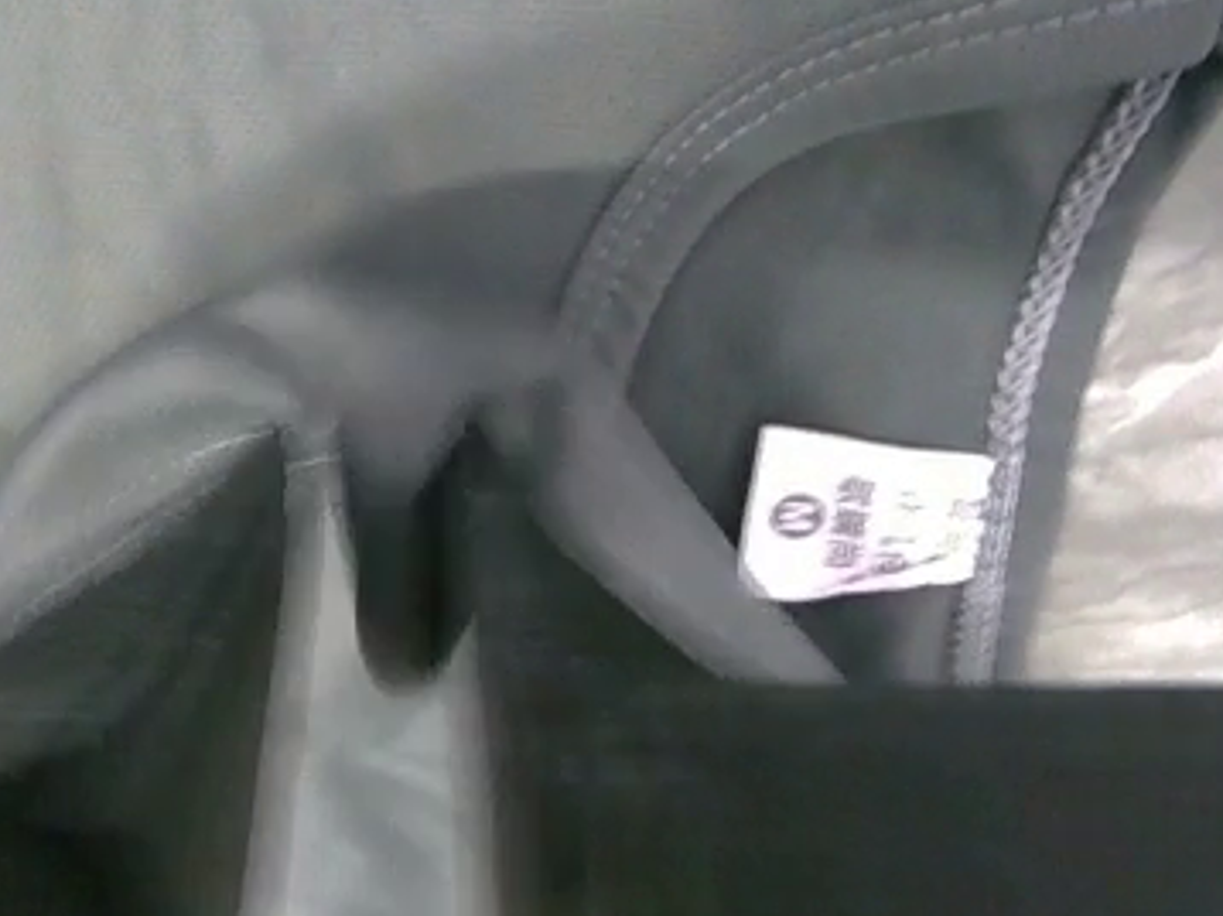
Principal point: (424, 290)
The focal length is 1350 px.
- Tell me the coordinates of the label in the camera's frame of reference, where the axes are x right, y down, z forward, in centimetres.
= (5.9, 3.2, 18.7)
